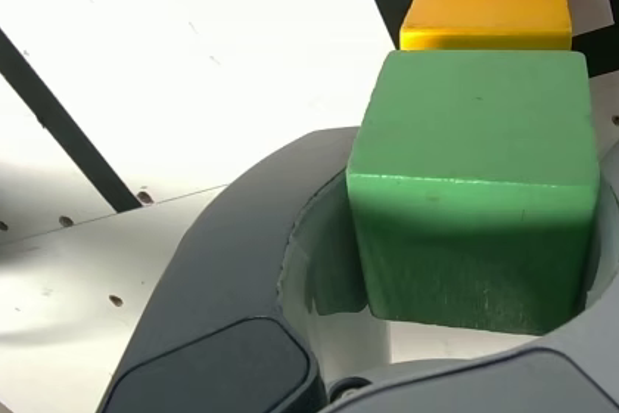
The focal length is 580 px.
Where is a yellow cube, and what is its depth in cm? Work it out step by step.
Pixel: (510, 15)
Endpoints: (407, 14), (569, 14)
Apparent span = 569 - 407 = 162 px
Actual span ≈ 4.0 cm
Depth = focal length * actual span / apparent span = 580 * 4.0 / 162 = 14.3 cm
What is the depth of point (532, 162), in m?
0.09
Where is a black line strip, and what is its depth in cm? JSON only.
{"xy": [100, 179], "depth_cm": 30.9}
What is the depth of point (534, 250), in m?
0.09
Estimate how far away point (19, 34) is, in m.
0.26
